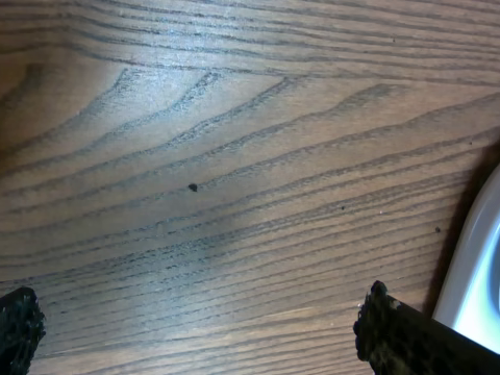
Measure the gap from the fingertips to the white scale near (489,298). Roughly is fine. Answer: 20 cm
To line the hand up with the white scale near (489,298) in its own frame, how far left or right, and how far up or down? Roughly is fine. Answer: 17 cm to the right, 8 cm down
